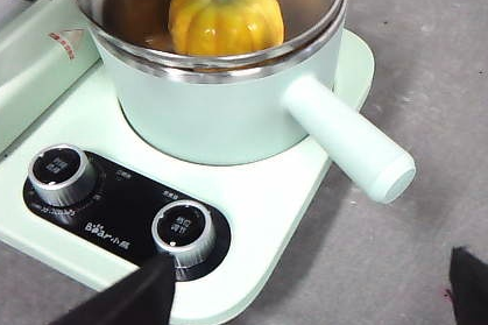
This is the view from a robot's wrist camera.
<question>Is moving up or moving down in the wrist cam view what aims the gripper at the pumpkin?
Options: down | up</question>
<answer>up</answer>
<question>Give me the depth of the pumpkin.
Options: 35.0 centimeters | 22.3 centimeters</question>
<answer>35.0 centimeters</answer>
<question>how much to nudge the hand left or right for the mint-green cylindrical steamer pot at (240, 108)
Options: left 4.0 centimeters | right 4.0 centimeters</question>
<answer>left 4.0 centimeters</answer>
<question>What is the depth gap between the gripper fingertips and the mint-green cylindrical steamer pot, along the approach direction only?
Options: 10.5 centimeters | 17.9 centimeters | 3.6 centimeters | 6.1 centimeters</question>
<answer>17.9 centimeters</answer>
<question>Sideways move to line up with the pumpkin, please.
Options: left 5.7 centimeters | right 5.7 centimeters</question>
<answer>left 5.7 centimeters</answer>
